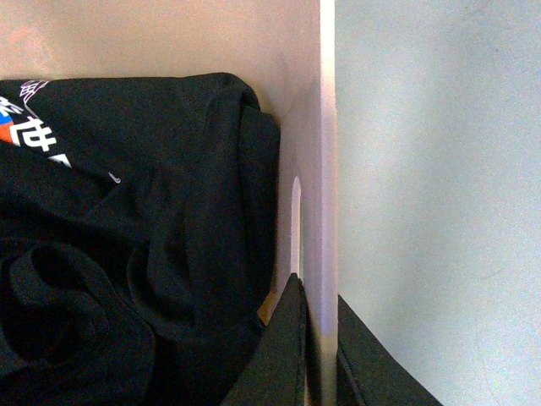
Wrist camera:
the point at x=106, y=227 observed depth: 0.23 metres.
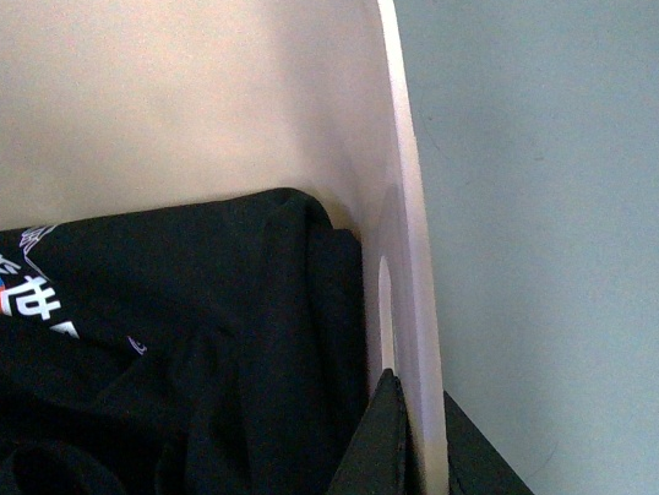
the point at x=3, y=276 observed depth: 0.26 metres.
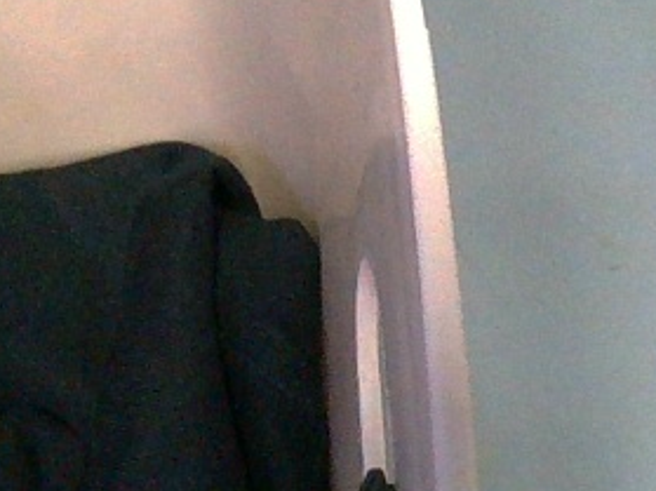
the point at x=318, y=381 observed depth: 0.19 metres.
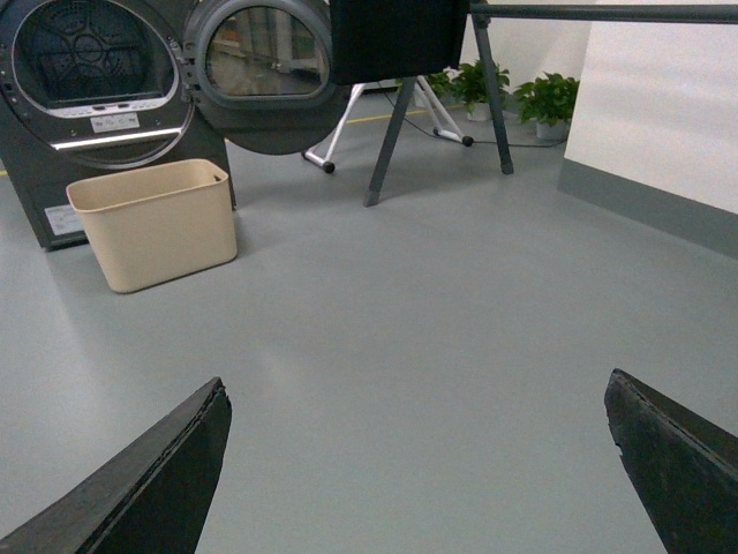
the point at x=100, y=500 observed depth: 0.07 metres.
